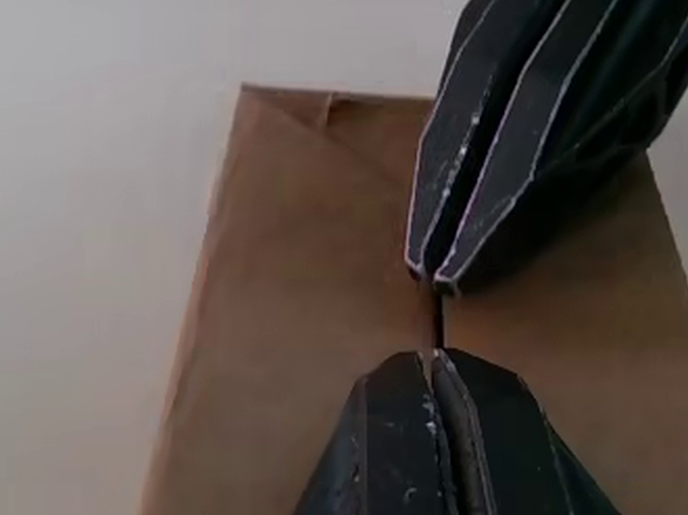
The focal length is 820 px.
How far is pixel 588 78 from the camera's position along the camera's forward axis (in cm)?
10.8

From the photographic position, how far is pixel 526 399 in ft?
0.248

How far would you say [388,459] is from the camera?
0.068m

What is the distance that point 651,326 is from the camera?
0.107m

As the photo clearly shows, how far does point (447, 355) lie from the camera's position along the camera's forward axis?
0.280ft

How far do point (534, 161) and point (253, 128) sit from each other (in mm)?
46

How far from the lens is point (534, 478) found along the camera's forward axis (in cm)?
6.6

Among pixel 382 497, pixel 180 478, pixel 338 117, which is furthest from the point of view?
pixel 338 117

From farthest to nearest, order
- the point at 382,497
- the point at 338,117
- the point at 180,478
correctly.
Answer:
the point at 338,117
the point at 180,478
the point at 382,497

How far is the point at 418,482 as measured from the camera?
6.6 centimetres

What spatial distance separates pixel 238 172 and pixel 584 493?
0.076 meters

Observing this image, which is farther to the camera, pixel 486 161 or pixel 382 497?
pixel 486 161

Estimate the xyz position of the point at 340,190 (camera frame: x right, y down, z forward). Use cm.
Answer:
(-0.1, -1.0, 12.0)

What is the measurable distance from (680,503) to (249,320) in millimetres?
57

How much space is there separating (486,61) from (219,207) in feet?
0.144

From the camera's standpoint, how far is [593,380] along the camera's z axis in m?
0.102

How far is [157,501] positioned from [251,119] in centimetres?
6.5

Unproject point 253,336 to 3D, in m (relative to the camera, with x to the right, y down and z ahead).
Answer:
(-0.012, 0.010, 0.105)

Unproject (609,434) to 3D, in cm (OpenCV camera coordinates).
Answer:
(3.2, 2.1, 9.8)

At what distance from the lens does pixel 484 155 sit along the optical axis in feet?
0.369

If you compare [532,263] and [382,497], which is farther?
[532,263]

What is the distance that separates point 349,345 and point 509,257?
2.5cm

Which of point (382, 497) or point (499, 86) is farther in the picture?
point (499, 86)
